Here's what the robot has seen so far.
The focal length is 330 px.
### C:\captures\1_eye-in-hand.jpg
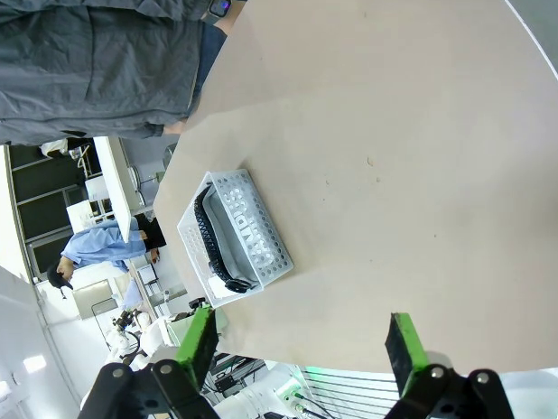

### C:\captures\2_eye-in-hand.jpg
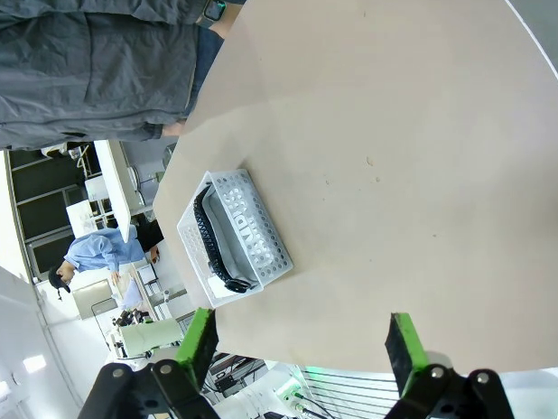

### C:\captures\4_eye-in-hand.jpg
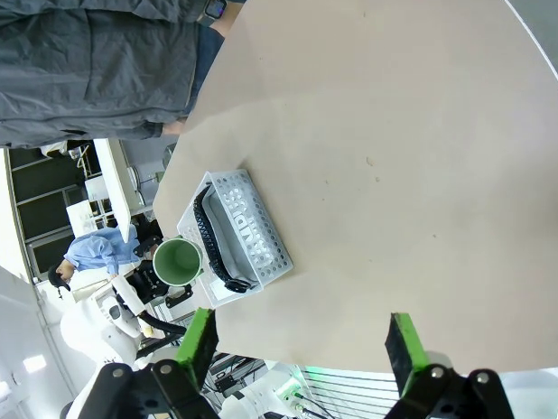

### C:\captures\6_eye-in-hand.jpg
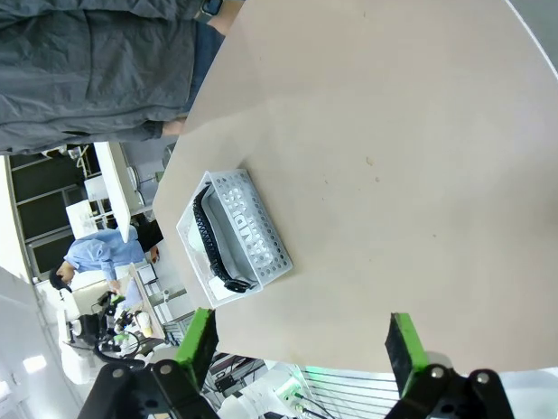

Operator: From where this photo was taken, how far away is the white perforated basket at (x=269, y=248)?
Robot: The depth of the white perforated basket at (x=269, y=248) is 49.2 cm.
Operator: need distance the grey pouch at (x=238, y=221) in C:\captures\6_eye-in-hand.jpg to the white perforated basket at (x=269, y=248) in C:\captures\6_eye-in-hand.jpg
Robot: Going straight from the grey pouch at (x=238, y=221) in C:\captures\6_eye-in-hand.jpg to the white perforated basket at (x=269, y=248) in C:\captures\6_eye-in-hand.jpg covers 6.2 cm.
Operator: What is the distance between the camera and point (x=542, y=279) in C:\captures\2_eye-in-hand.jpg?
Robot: Point (x=542, y=279) in C:\captures\2_eye-in-hand.jpg has a depth from the camera of 21.0 cm.
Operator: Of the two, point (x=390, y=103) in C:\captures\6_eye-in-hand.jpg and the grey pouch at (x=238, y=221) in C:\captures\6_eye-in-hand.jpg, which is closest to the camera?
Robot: Between point (x=390, y=103) in C:\captures\6_eye-in-hand.jpg and the grey pouch at (x=238, y=221) in C:\captures\6_eye-in-hand.jpg, the one more in the foreground is point (x=390, y=103) in C:\captures\6_eye-in-hand.jpg.
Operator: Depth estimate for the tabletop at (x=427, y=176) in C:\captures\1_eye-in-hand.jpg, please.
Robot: The tabletop at (x=427, y=176) in C:\captures\1_eye-in-hand.jpg lies at roughly 28.8 cm from the camera.
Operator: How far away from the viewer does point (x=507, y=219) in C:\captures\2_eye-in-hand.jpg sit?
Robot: From where the picture was taken, point (x=507, y=219) in C:\captures\2_eye-in-hand.jpg is about 22.8 cm away.
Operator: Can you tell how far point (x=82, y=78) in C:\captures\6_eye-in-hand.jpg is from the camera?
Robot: The photo places point (x=82, y=78) in C:\captures\6_eye-in-hand.jpg at a depth of 50.9 cm.
